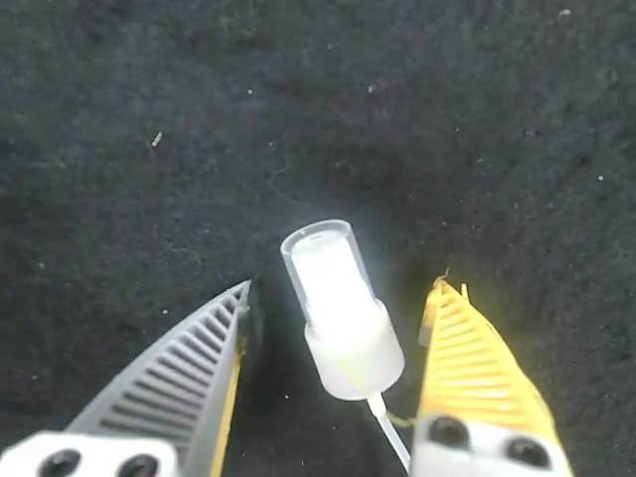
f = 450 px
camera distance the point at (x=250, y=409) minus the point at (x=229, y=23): 0.040m
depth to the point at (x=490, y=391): 0.087m
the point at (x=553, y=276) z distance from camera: 0.133m
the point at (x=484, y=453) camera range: 0.073m
